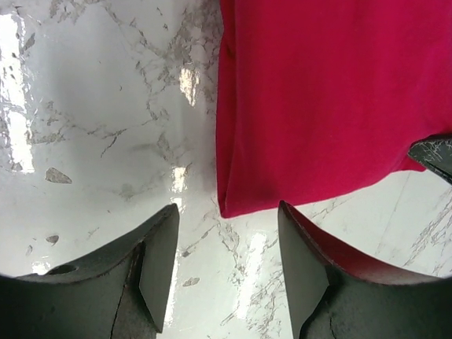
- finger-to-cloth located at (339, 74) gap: 3.4 inches
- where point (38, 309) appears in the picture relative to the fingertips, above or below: below
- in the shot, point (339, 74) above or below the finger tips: above
